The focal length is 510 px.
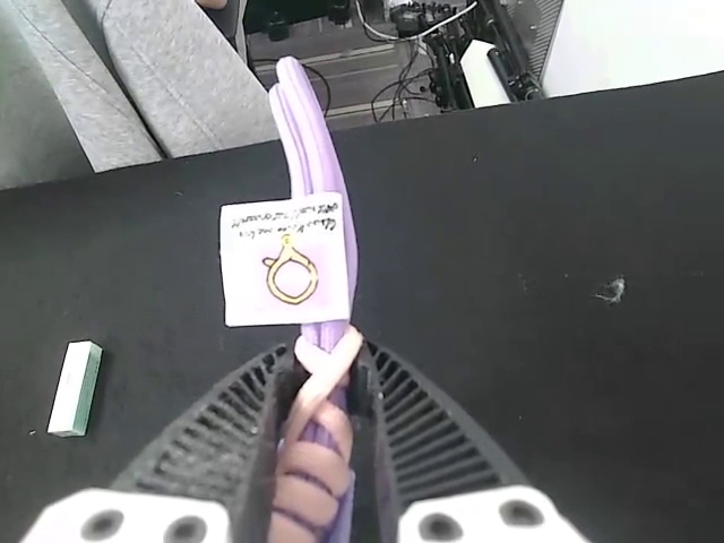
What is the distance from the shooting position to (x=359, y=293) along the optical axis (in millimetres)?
356

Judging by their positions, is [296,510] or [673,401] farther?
[673,401]

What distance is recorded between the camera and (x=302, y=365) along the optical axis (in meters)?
0.130

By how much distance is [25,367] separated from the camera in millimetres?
368

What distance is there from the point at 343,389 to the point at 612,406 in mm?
240

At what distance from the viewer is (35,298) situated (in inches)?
15.41

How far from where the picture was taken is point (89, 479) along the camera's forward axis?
327 mm

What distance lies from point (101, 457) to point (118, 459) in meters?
0.012

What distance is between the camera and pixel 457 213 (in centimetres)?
37.3

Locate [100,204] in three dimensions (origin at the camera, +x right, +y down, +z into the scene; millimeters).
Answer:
(-209, -49, 423)

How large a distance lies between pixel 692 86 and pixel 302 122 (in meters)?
0.384

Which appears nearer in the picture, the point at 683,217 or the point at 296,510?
the point at 296,510

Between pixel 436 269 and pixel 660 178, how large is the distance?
0.171 meters

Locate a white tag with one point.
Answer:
[284, 263]

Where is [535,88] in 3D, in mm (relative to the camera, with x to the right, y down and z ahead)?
(221, -214, 632)

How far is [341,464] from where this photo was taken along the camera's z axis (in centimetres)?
12.0

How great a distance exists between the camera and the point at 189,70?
0.463 m

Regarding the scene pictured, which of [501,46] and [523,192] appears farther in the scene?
[501,46]
